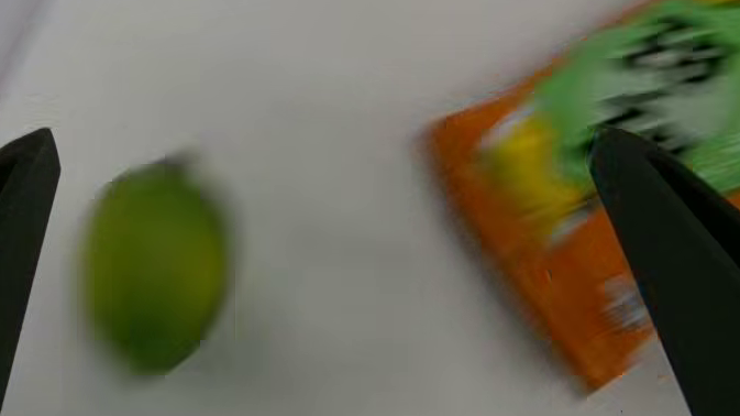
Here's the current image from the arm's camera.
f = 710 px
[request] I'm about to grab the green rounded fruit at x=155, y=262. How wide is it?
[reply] Roughly 6 centimetres.
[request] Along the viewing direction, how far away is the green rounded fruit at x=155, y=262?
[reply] Roughly 27 centimetres.
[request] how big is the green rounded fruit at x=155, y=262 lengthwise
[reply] Roughly 8 centimetres.
